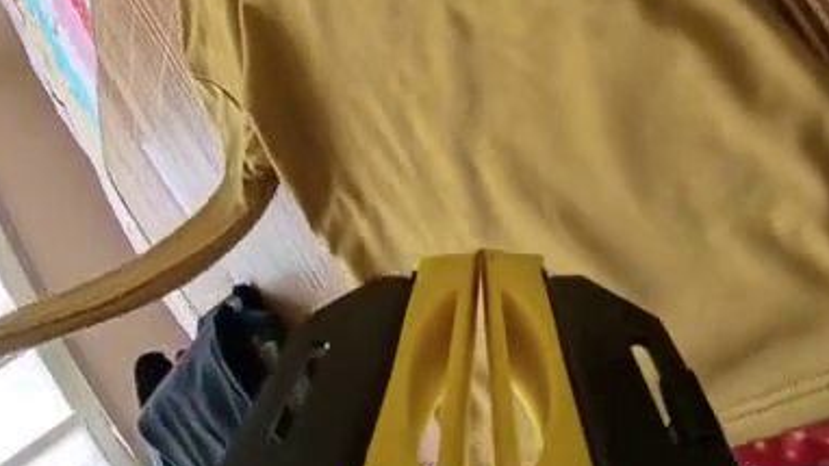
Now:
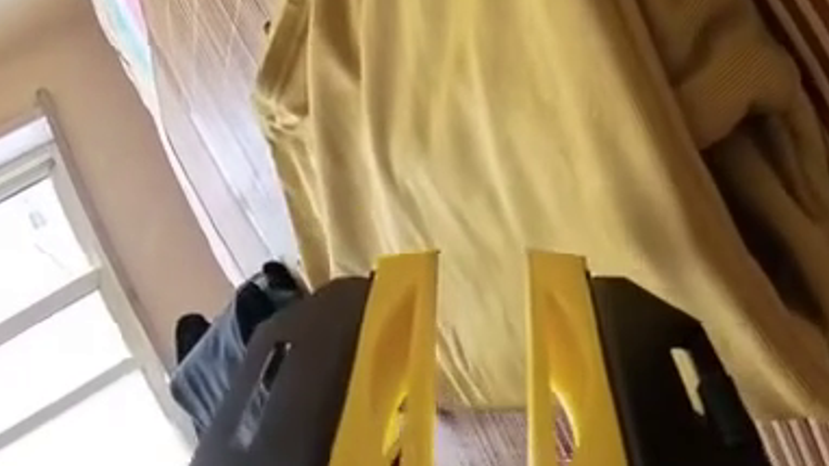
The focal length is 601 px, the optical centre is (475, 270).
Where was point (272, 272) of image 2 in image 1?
[243, 294]
